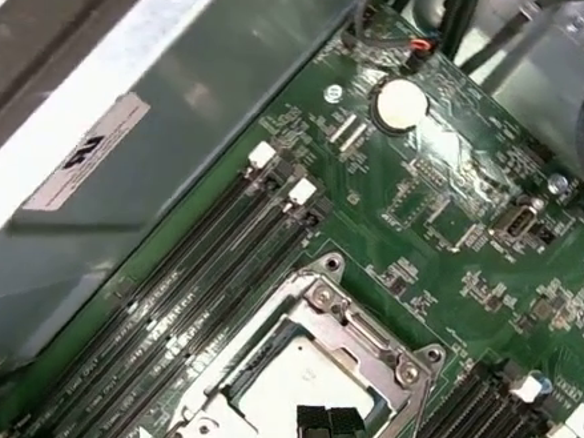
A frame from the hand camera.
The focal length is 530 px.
Please tell me the depth of the spot at pixel x=479, y=17 as seen from the camera.
236 mm.
What is the depth value of the spot at pixel x=156, y=195?
181 mm.
How far off is the spot at pixel x=144, y=425 from whoever took this picture?
212 mm.
Range to the spot at pixel x=407, y=169?
217 mm.
Can you tell if the spot at pixel x=0, y=7 is closer to the camera than the spot at pixel x=379, y=132? True or false?
True.
Range to the spot at pixel x=8, y=127?
65 mm.
Find the real distance, not the image one, between the spot at pixel x=144, y=425 and the spot at pixel x=407, y=169.
149 mm.
Checking: how far is the spot at pixel x=8, y=127 from the spot at pixel x=379, y=132?
170 mm.
